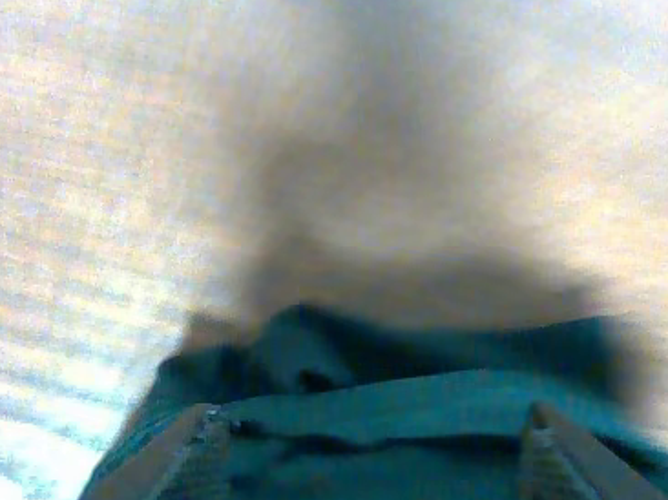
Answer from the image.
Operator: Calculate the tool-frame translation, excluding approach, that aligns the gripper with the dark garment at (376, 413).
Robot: right 0.5 cm / down 6.7 cm
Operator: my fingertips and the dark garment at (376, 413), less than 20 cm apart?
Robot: yes
